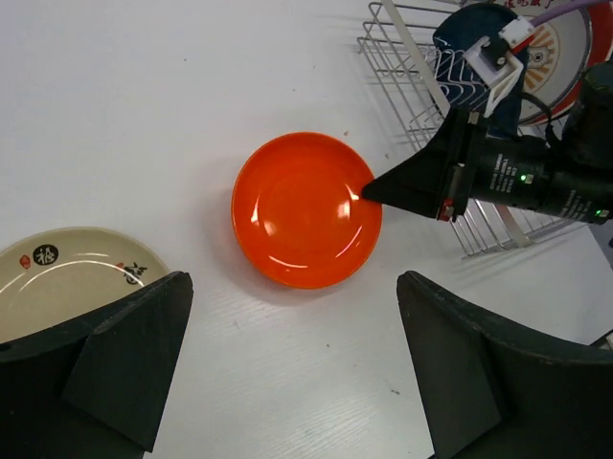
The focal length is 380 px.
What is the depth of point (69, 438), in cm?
7.6
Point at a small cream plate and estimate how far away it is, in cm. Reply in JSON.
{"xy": [64, 273], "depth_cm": 30.1}
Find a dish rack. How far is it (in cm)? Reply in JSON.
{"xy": [511, 225], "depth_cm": 40.2}
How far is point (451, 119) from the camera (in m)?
0.311
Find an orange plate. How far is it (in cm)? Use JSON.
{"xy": [305, 227], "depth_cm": 36.5}
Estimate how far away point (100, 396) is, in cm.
8.6
